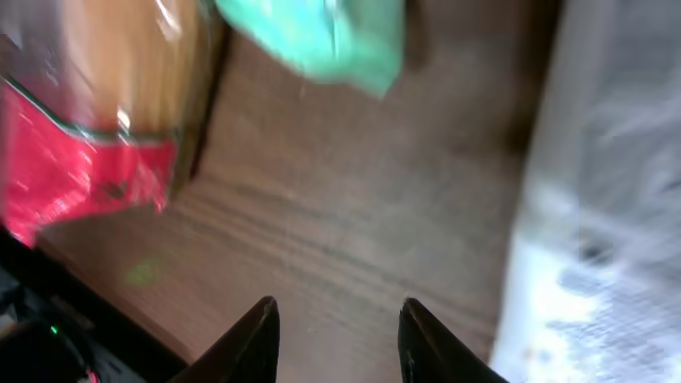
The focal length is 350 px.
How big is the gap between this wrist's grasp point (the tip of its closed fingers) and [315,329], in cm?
11.1

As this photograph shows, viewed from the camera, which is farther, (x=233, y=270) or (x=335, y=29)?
(x=233, y=270)

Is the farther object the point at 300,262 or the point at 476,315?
the point at 300,262

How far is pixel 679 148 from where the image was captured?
95 mm

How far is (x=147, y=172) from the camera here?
5.90 inches

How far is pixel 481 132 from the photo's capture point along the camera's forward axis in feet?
0.394

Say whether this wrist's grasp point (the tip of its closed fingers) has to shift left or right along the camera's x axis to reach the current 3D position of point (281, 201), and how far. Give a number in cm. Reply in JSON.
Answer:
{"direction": "left", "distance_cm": 2.7}

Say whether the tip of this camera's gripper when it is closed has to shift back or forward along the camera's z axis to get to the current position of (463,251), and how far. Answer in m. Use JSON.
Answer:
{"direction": "forward", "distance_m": 0.045}

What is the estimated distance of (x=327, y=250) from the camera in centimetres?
17.0

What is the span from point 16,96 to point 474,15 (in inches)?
6.63

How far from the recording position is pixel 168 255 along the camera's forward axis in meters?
0.230

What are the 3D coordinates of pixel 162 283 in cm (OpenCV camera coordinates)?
(-12.6, 6.7, 24.7)

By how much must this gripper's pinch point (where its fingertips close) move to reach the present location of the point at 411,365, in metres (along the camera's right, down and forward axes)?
(0.018, 0.006, -0.014)

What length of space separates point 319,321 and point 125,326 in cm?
19.7

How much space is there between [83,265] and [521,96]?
340 millimetres

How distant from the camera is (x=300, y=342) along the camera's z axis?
206mm

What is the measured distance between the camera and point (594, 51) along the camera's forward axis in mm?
99

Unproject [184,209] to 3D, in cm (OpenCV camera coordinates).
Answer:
(-9.1, 1.1, 20.5)

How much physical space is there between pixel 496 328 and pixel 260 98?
143 mm

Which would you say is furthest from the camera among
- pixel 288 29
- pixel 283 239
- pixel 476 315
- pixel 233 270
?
pixel 233 270

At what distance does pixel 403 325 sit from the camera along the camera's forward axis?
0.090 metres

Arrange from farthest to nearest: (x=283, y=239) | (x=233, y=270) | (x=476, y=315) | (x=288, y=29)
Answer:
(x=233, y=270), (x=283, y=239), (x=476, y=315), (x=288, y=29)

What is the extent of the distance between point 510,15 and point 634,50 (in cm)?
3.5

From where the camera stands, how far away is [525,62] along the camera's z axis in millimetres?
107

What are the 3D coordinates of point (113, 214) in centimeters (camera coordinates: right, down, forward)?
(-15.7, 1.7, 23.9)
